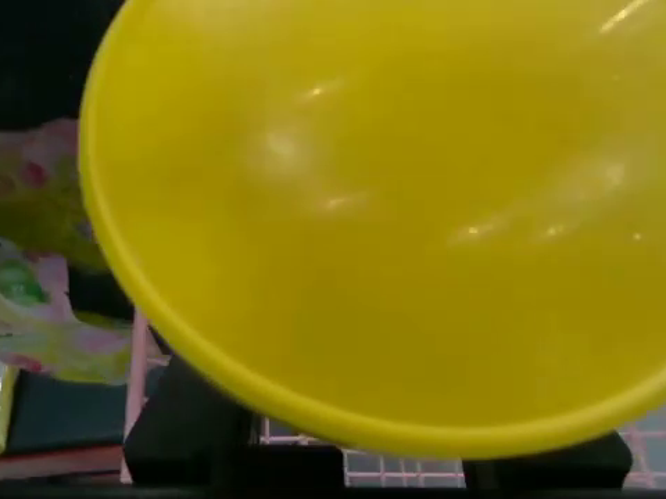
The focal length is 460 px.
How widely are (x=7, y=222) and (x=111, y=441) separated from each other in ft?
0.720

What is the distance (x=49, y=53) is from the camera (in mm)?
241

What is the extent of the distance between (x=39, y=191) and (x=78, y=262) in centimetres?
8.7

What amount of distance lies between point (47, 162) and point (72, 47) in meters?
0.107

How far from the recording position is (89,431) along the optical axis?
1.363ft

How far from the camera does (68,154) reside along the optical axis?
1.012ft

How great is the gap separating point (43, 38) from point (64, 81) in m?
0.031

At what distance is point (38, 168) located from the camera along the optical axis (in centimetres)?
31.3

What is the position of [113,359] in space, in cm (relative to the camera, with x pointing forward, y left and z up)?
(35.9, 17.9, -9.0)

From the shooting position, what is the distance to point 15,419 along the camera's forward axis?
421mm

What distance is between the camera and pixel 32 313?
0.918ft

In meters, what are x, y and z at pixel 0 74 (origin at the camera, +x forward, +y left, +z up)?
(0.251, 0.192, 0.102)

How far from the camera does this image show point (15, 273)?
0.875ft

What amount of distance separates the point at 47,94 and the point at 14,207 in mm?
113

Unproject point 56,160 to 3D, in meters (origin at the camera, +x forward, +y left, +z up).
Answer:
(0.311, 0.197, 0.063)

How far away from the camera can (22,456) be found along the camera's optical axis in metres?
0.413

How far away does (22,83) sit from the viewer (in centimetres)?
25.9
